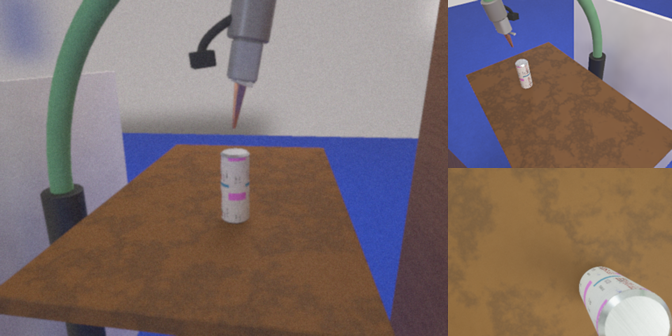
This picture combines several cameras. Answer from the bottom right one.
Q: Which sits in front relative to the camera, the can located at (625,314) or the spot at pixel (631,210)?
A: the can located at (625,314)
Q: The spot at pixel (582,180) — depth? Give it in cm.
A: 27.7 cm
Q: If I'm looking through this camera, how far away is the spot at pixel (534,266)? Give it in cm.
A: 28.2 cm
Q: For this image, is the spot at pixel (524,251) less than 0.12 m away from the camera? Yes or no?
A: no
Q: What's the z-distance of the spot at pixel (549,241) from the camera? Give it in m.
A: 0.280 m
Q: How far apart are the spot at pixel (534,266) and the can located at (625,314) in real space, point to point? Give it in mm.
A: 155 mm
